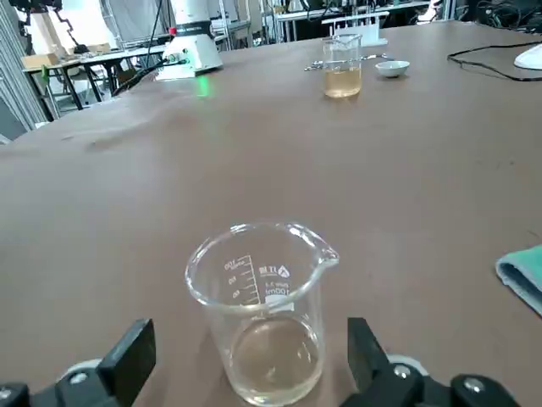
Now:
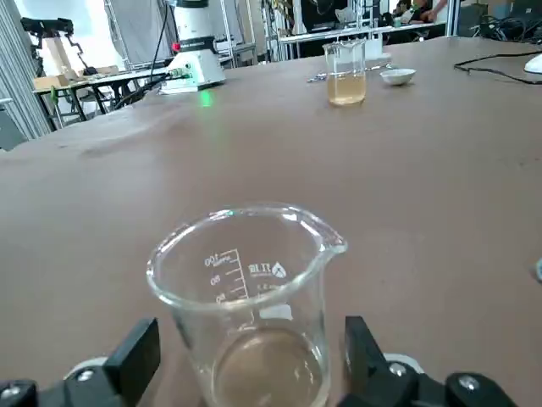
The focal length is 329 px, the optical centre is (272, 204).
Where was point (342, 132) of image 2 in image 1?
[337, 129]
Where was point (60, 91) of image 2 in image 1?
[51, 70]
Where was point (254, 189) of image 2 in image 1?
[256, 187]
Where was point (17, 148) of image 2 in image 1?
[20, 138]
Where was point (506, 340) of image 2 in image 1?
[465, 326]
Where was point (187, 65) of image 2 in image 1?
[184, 50]
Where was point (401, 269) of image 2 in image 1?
[386, 265]
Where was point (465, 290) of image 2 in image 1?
[437, 284]
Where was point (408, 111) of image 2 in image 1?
[401, 107]
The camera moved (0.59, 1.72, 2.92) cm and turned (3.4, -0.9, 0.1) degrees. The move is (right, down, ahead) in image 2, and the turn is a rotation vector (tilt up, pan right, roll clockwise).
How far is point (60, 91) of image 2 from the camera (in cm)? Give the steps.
In image 1: (51, 70)
Lens distortion: small
With the camera's turn undone = (51, 70) rotated by (-3.4, 0.9, -0.1) degrees = (63, 94)
Parallax in x = 63 - 60 = 3 px, too small to triangulate
Estimated depth ≈ 288.1 cm
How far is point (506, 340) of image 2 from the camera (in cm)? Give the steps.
In image 1: (465, 326)
Lens distortion: small
With the camera's turn undone = (465, 326) rotated by (-3.4, 0.9, -0.1) degrees = (477, 350)
Parallax in x = 477 - 506 = -29 px
Pixels from centre = 477 - 272 = 205 px
Depth = (focal length × move right - pixels from centre × move ahead) / parallax = (329 × 0.59 - 205 × 2.92) / (-29) = (194.11 - 598.6) / (-29) = -404.49 / (-29) = 13.9 cm
